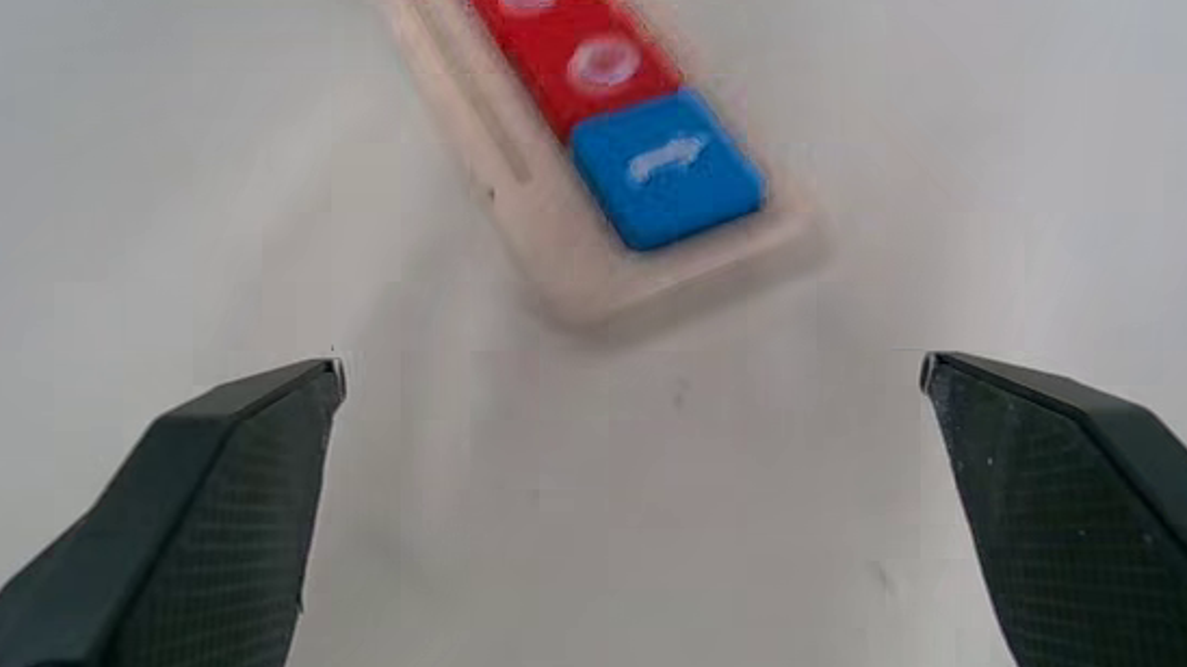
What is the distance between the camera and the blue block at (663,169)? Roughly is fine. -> 17 centimetres from the camera.
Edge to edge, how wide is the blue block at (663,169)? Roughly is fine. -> Roughly 3 centimetres.
